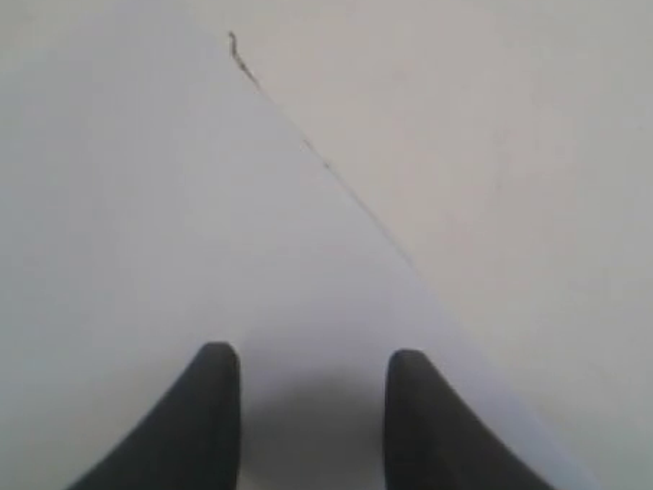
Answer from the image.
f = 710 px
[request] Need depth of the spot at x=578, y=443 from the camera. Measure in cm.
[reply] That's 12.2 cm.
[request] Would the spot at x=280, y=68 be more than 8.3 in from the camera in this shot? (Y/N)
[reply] N
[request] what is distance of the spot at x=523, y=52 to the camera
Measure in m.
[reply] Roughly 0.134 m.
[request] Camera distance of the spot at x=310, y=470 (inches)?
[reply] About 4.7 in.
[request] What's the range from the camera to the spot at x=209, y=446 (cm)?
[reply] 9.0 cm, roughly.
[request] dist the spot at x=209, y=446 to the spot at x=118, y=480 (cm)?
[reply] Approximately 1.5 cm.
